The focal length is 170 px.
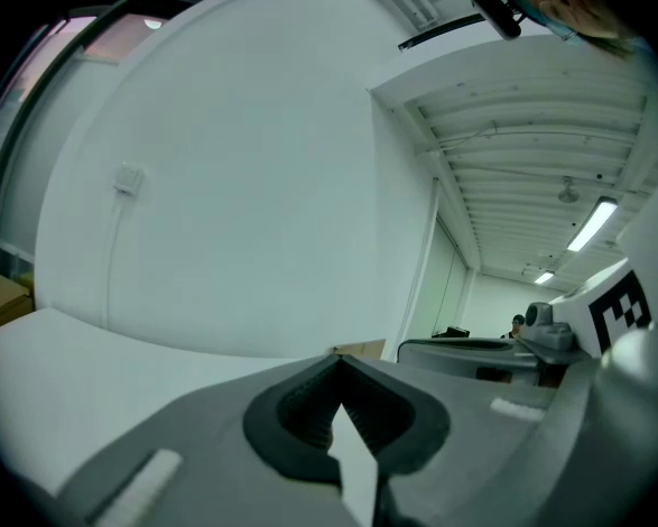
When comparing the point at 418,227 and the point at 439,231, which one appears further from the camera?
the point at 439,231

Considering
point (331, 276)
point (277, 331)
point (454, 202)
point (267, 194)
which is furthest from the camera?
point (454, 202)

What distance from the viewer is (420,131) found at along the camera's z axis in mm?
1042

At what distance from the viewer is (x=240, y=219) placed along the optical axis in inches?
22.78

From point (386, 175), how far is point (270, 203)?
31.27 inches

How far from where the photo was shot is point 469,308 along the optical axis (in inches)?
147.99

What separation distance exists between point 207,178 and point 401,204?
1.185 meters

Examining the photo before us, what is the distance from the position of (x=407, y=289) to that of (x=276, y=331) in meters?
1.162

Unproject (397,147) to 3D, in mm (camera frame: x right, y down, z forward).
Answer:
(492, -860, 1057)

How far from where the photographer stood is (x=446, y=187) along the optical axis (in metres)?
1.537

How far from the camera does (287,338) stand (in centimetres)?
75.5

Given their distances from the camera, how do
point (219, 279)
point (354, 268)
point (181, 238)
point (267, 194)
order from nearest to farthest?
point (181, 238) → point (219, 279) → point (267, 194) → point (354, 268)

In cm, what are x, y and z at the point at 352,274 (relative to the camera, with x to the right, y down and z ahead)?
(13.4, 6.1, 95.1)

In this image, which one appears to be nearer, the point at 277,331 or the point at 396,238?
the point at 277,331

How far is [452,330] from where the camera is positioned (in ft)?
8.152

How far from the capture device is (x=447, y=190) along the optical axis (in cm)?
156.1

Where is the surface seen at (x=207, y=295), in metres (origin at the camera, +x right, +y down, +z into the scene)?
(-0.440, 0.112, 0.538)

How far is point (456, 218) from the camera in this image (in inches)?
77.70

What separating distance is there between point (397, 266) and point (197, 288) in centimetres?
122.2

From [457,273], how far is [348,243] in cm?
342.2

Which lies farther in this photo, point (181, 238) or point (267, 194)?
point (267, 194)

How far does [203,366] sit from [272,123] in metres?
0.919

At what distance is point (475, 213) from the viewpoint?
6.565 ft
